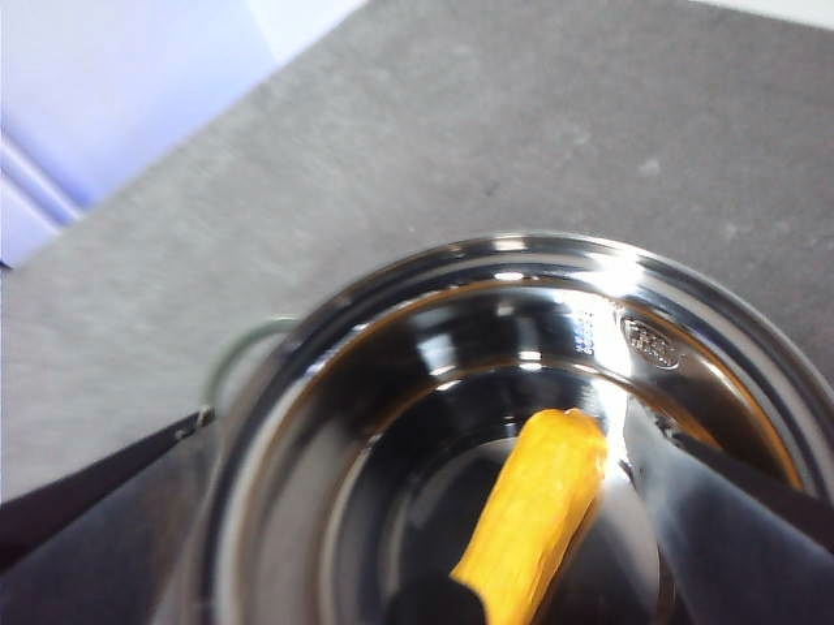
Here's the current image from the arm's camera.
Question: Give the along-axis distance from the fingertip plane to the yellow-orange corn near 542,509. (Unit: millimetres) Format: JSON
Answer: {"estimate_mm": 79}

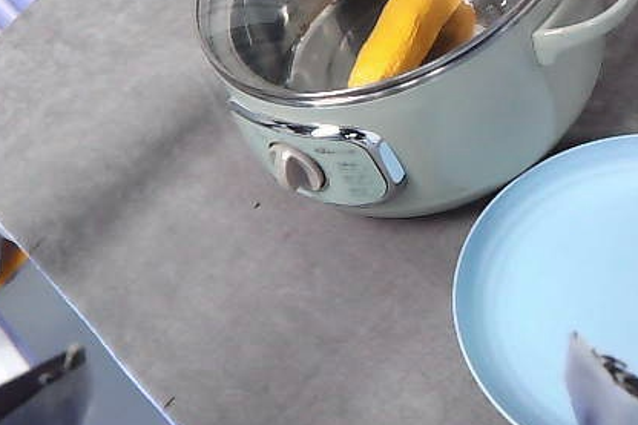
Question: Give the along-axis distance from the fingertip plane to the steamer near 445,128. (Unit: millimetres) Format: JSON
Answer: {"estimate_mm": 259}

